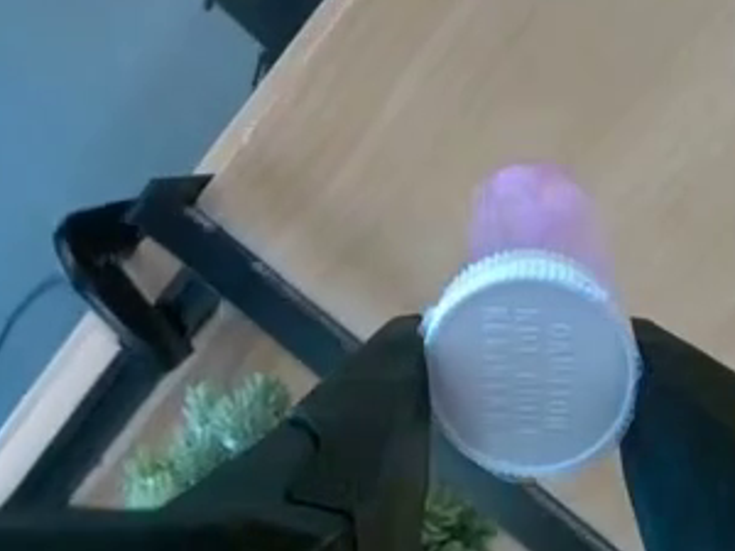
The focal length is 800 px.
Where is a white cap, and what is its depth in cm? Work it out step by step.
Position in the image: (532, 348)
Edge pixels: (519, 252), (546, 473)
Size in pixels = sqrt((546 - 519)^2 + (473 - 252)^2) = 223 px
Actual size: about 2.7 cm
Depth = focal length * actual size / size in pixels = 800 * 2.7 / 223 = 9.7 cm
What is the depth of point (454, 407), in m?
0.094
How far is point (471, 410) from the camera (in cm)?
9.4
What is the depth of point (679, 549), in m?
0.081
